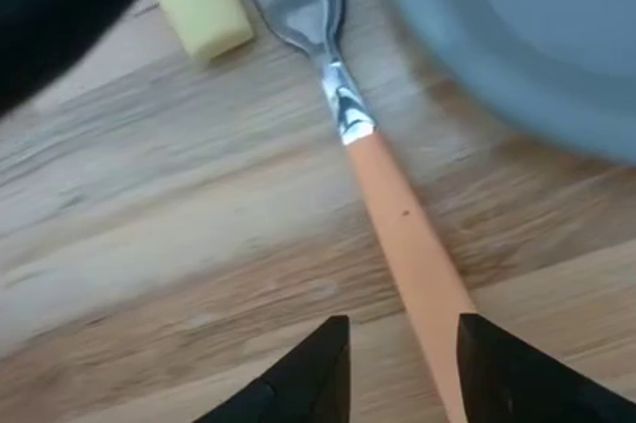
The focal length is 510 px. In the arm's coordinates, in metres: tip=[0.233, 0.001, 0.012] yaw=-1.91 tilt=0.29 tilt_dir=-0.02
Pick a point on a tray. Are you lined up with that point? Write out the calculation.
Tray: at (610, 58)
Going straight down, the gripper lands at: (410, 320)
Offset right in the picture ≈ 0.048 m
Offset up in the picture ≈ 0.065 m
Picture right, in the arm's axes = (cos(yaw), sin(yaw)) = (cos(-1.91), sin(-1.91)) = (-0.333, -0.943)
Picture up, in the arm's axes = (-sin(yaw), cos(yaw)) = (0.943, -0.333)
Move = offset right · picture right + offset up · picture up = 0.048 · (-0.333, -0.943) + 0.065 · (0.943, -0.333) = (0.045, -0.067) m
New position = tip + move = (0.233, 0.001) + (0.045, -0.067) = (0.278, -0.066) m
Distance to move = √(0.045² + (-0.067)²) = 0.081 m
Lined up (within 0.02 m)? 0.081 ≥ 0.02, so no
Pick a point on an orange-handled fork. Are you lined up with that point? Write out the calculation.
Orange-handled fork: at (391, 220)
Going straight down, the gripper lands at: (410, 320)
Offset right in the picture ≈ -0.005 m
Offset up in the picture ≈ 0.025 m
Picture right, in the arm's axes = (cos(yaw), sin(yaw)) = (cos(-1.91), sin(-1.91)) = (-0.333, -0.943)
Picture up, in the arm's axes = (-sin(yaw), cos(yaw)) = (0.943, -0.333)
Move = offset right · picture right + offset up · picture up = -0.005 · (-0.333, -0.943) + 0.025 · (0.943, -0.333) = (0.025, -0.004) m
New position = tip + move = (0.233, 0.001) + (0.025, -0.004) = (0.258, -0.003) m
Distance to move = √(0.025² + (-0.004)²) = 0.025 m
Lined up (within 0.02 m)? 0.025 ≥ 0.02, so no
